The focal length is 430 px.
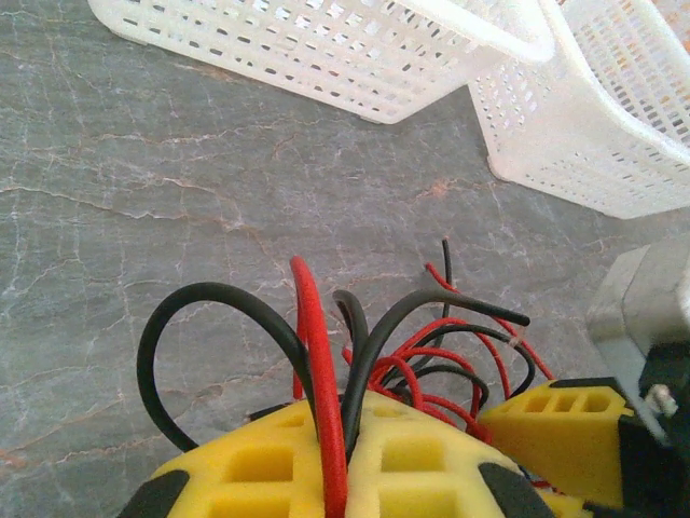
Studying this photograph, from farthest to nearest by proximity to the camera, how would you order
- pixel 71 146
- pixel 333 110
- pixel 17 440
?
1. pixel 333 110
2. pixel 71 146
3. pixel 17 440

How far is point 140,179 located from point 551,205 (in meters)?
0.334

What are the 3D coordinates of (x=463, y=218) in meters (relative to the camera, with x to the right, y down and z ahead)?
(0.088, -0.030, 0.302)

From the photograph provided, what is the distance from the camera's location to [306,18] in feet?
0.658

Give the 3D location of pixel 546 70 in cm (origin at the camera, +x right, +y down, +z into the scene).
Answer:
(13.5, -12.3, 27.4)

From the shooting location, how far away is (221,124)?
0.233 m

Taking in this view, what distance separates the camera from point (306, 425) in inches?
3.01

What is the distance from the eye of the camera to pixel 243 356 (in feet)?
0.600

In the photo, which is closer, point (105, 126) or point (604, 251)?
point (105, 126)

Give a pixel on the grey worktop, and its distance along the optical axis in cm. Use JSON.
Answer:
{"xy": [163, 194], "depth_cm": 19.7}

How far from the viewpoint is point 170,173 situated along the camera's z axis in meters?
0.204

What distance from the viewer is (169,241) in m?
0.189

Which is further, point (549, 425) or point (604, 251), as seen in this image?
point (604, 251)

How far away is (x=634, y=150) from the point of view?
278mm

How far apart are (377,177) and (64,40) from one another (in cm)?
18.3

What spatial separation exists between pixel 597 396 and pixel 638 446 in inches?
0.89

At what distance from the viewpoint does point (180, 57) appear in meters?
0.238

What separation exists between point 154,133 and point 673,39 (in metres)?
0.523
